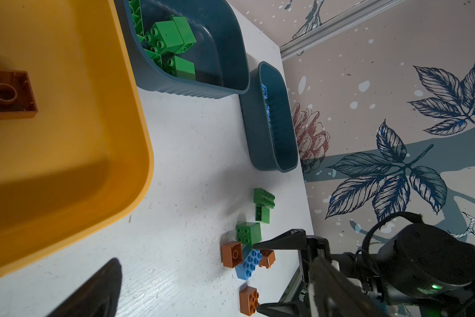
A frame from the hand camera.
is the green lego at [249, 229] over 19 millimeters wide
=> Yes.
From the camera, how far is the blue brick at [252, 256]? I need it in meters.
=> Approximately 0.373 meters.
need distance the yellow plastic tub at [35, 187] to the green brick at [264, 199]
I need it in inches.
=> Approximately 15.3 inches.
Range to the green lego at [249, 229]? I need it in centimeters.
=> Approximately 36.4 centimeters.
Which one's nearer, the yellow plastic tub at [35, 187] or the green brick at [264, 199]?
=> The yellow plastic tub.
